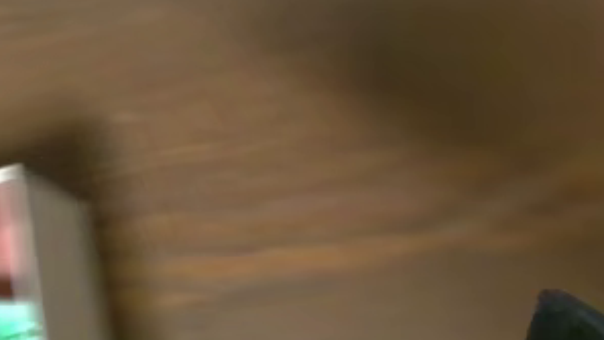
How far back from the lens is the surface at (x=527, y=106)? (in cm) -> The camera is 38.2 cm from the surface at (x=527, y=106).
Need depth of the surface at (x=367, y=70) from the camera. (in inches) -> Roughly 15.6 in from the viewpoint.
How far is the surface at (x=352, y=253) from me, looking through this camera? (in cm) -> It's roughly 36.8 cm from the lens.
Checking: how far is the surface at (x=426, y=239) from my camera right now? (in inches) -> I'd estimate 14.5 in.
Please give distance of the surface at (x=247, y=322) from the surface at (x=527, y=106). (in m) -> Best guess: 0.193 m.
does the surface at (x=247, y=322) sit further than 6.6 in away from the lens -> Yes
